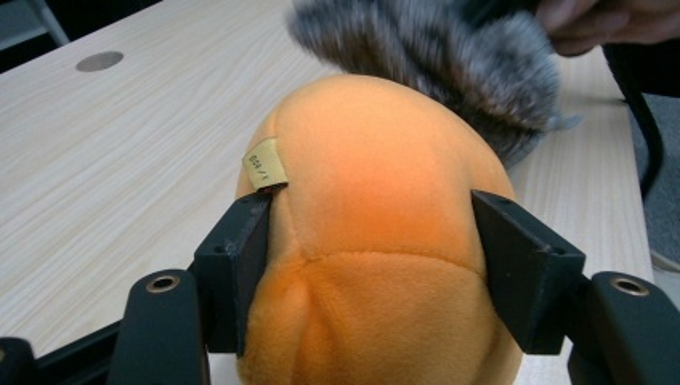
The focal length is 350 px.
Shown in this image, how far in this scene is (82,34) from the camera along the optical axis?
1645mm

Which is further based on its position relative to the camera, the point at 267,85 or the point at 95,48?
the point at 95,48

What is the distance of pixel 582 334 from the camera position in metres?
0.067

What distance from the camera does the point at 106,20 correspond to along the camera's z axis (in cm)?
159.8

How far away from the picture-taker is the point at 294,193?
87 mm

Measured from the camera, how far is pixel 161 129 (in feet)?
0.959

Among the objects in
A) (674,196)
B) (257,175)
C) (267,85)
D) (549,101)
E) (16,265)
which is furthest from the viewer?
(674,196)

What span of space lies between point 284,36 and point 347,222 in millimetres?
382

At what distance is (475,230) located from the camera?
90mm

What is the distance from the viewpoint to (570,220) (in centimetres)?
20.6

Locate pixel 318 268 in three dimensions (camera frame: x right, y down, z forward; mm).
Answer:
(-5, 17, 79)

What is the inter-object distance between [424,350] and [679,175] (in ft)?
4.929

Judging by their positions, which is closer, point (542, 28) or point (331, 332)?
point (331, 332)

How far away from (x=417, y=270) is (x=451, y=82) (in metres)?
0.101

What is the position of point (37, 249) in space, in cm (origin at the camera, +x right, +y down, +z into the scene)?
(-18.6, 3.5, 21.2)

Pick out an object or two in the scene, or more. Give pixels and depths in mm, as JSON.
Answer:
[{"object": "small paper-like tag", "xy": [263, 164], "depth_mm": 92}, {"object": "orange plush toy", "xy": [377, 241], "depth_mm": 80}]

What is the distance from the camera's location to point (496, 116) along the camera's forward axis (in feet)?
0.483

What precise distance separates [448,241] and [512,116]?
8.6 cm
